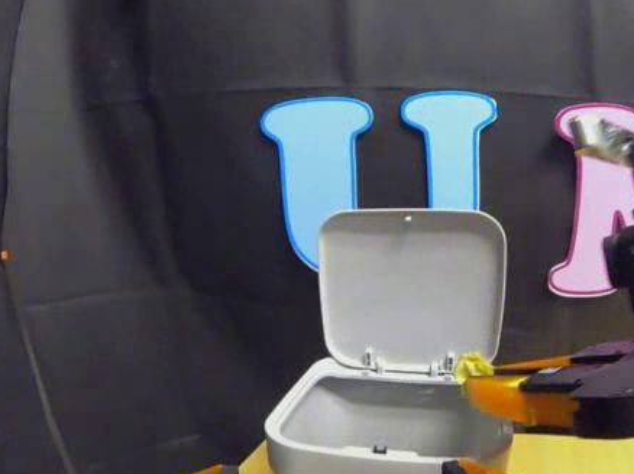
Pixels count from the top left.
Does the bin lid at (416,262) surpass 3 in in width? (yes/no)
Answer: yes
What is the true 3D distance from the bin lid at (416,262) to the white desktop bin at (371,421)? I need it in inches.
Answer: around 9.3 in
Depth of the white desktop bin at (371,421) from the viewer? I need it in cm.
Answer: around 53.1 cm
